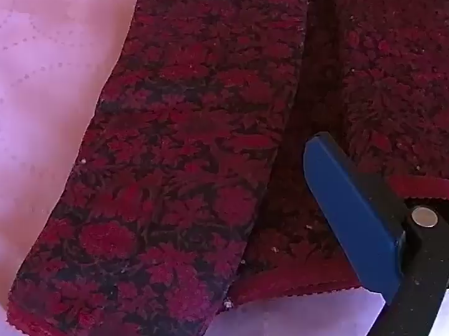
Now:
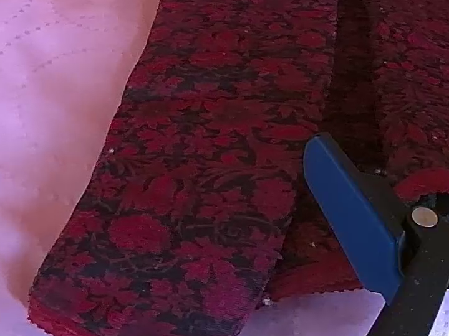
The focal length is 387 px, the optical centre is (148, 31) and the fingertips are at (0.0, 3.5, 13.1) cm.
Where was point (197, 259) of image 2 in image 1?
[161, 263]
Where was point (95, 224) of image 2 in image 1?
[67, 231]
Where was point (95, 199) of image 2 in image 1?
[68, 207]
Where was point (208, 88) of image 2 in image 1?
[175, 100]
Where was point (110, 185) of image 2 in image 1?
[81, 194]
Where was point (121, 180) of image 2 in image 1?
[92, 189]
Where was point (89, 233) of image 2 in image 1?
[62, 239]
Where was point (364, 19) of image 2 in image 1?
[335, 29]
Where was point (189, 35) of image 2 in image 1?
[160, 48]
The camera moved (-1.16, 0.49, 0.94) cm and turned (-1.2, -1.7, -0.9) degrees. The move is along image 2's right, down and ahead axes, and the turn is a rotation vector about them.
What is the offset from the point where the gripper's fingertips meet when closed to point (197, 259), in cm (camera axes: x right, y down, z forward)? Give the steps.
Match in image 1: (161, 263)
Lens distortion: too large to triangulate
Depth ≈ 14.1 cm
Right of the camera ≈ 2.1 cm
Down from the camera ≈ 9.6 cm
From the fingertips = (right, down, depth) - fingertips = (2.1, 9.6, 14.1) - (0.0, 3.5, 13.1) = (2.1, 6.1, 1.0) cm
Between the fingers? no
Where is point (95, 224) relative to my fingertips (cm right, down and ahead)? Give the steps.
Match in image 1: (67, 231)
Lens distortion: too large to triangulate
Depth ≈ 16.1 cm
Right of the camera ≈ -2.4 cm
Down from the camera ≈ 9.0 cm
From the fingertips = (right, down, depth) - fingertips = (-2.4, 9.0, 16.1) - (0.0, 3.5, 13.1) = (-2.4, 5.5, 3.0) cm
Between the fingers? no
